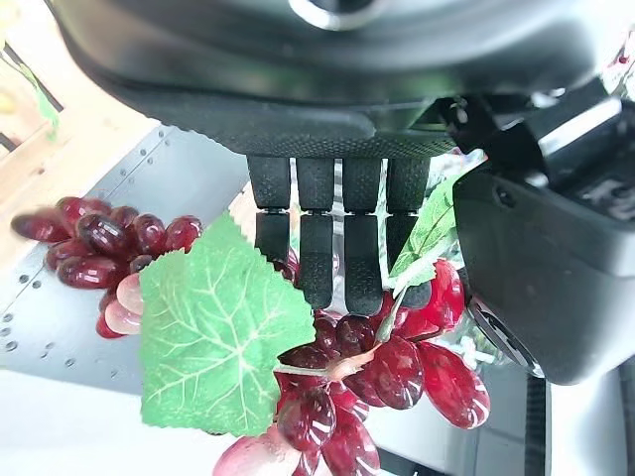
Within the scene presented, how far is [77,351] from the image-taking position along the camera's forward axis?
43.0 cm

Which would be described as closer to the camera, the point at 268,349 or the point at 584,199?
the point at 584,199

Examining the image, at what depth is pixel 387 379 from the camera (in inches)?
3.91

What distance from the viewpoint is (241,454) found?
103 millimetres

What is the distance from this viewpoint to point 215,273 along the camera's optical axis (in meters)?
0.089

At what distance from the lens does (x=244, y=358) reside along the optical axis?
3.50 inches

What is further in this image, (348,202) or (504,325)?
(348,202)

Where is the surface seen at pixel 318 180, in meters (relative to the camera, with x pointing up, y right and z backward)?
(0.025, -0.005, -0.107)

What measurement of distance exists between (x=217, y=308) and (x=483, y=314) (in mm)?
80

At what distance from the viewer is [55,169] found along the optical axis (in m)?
0.293

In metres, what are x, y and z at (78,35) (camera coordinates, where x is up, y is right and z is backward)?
(0.031, -0.037, -0.043)

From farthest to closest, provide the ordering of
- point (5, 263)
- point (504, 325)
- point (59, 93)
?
point (59, 93) > point (5, 263) > point (504, 325)

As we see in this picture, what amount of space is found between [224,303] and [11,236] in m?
0.292

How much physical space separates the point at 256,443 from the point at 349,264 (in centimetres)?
7.0

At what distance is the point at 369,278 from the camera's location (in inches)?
4.32

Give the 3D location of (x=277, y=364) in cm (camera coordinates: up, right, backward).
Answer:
(-3.5, -1.7, -9.1)

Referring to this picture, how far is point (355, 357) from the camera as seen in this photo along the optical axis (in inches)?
4.05

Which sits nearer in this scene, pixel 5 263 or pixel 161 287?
pixel 161 287

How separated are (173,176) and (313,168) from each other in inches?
19.73

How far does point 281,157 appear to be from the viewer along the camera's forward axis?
99mm

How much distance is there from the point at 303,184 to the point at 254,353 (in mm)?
59

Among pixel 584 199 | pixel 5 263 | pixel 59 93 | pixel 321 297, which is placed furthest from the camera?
pixel 59 93

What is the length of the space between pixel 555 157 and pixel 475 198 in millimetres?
17
